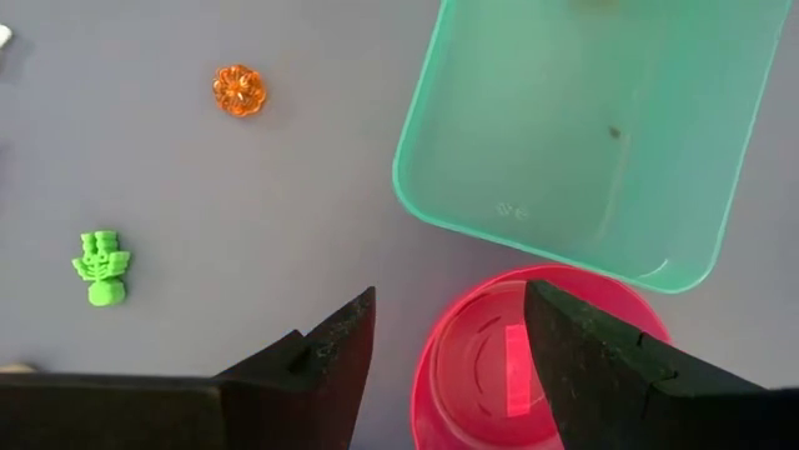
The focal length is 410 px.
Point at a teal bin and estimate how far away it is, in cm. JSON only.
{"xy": [587, 138], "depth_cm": 21.6}
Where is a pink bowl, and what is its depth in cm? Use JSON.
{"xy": [492, 374], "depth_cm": 21.0}
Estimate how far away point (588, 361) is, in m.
0.07
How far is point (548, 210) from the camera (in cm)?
21.5
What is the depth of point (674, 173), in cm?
18.7
